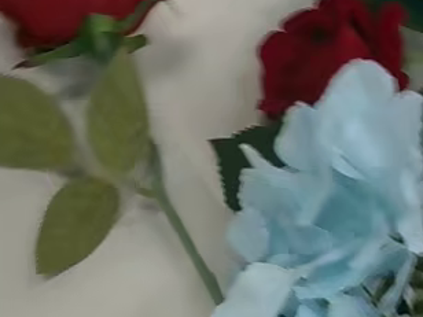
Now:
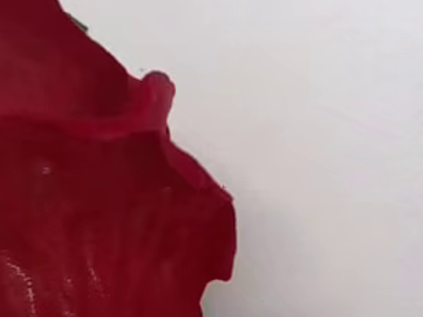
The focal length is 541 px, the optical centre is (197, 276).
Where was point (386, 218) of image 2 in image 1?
out of view
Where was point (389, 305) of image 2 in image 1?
[200, 11]
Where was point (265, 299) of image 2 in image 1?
[156, 12]
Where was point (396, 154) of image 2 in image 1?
out of view
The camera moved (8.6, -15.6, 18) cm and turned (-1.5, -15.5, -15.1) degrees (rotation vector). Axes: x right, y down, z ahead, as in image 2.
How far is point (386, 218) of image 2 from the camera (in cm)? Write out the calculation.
In image 1: out of view, so can't triangulate
Depth by eye ≈ 12.2 cm
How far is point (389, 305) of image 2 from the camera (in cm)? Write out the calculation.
In image 1: (200, 11)
Lens distortion: small
With the camera's turn undone = (200, 11) rotated by (1.5, 15.5, 15.1) degrees = (427, 8)
Parallax in y = 8 − 305 = -297 px
Pixels from centre = 8 − 276 = -268 px
Depth = (focal length × move down − pixels from centre × move ahead) / parallax = (541 × (-15.6) − (-268) × 18) / (-297) = (-8439.6 − (-4824)) / (-297) = -3615.6 / (-297) = 12.2 cm
